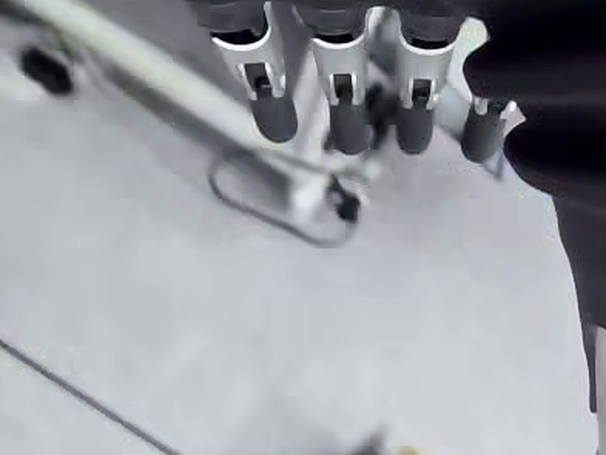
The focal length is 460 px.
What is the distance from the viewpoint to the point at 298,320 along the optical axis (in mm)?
672

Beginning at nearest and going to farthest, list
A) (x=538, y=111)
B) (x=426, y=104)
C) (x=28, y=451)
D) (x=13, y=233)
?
(x=538, y=111) → (x=426, y=104) → (x=28, y=451) → (x=13, y=233)

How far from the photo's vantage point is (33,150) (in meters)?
0.730

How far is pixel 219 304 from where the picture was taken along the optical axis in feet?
2.154

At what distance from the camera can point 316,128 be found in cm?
66.4

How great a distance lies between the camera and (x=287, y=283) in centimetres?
70.5

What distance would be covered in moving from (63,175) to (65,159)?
0.031 metres

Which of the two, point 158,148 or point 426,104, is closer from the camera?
point 426,104

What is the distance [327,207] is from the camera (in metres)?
0.824

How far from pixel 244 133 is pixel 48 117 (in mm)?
294

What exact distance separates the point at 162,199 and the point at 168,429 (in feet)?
1.100

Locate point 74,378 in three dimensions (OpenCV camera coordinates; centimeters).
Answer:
(-24.4, 16.5, 55.2)

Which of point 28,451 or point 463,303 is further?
point 463,303

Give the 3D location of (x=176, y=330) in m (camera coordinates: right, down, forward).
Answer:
(-0.155, 0.131, 0.616)

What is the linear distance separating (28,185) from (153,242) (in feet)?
0.568

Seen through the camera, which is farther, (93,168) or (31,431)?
(93,168)

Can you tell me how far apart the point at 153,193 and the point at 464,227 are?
57.2 cm

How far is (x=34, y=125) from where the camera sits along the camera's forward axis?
0.756 m

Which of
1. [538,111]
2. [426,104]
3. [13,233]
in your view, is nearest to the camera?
[538,111]

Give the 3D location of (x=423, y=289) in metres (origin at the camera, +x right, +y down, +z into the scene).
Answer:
(0.207, 0.106, 0.769)

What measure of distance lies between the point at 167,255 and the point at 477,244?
22.37 inches

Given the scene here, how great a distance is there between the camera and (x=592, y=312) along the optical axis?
9.4 cm

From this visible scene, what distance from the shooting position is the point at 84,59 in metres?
0.838
